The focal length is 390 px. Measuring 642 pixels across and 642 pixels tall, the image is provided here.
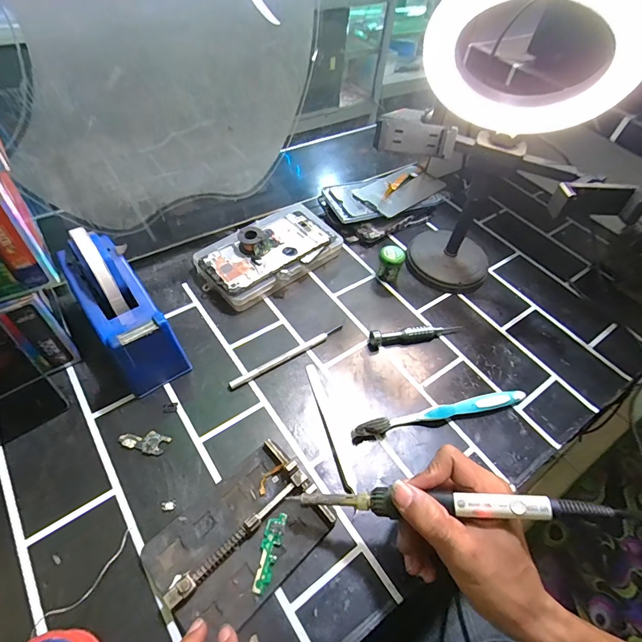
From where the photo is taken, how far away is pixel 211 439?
35.2 cm

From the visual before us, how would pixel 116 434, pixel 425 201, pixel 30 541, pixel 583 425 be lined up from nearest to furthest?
pixel 30 541 < pixel 116 434 < pixel 583 425 < pixel 425 201

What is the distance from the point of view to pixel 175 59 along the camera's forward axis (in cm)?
35.4

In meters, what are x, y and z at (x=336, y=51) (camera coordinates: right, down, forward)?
(0.056, -1.012, 1.445)

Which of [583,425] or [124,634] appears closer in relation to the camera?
[124,634]

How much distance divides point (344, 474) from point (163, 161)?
1.200ft

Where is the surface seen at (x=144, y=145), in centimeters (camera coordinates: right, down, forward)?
(-17.8, -17.7, 39.0)

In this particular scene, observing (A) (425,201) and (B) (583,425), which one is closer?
(B) (583,425)

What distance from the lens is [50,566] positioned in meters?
0.28

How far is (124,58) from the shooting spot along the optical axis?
0.33 metres

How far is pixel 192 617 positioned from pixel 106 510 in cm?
10.6

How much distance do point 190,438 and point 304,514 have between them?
123mm

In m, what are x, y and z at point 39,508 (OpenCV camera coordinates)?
(-0.222, 0.148, 0.304)

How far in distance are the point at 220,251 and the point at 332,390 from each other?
0.22 metres

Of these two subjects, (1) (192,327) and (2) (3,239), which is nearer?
(2) (3,239)

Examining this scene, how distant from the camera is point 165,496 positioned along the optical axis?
318 millimetres

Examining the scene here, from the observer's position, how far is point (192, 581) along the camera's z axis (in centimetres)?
26.9

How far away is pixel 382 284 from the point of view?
19.35 inches

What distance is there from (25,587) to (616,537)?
1374mm

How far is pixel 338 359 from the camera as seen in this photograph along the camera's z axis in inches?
16.31

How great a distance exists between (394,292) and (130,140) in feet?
1.08

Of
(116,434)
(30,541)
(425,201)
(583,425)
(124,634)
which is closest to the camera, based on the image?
(124,634)

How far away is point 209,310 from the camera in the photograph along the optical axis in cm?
44.3
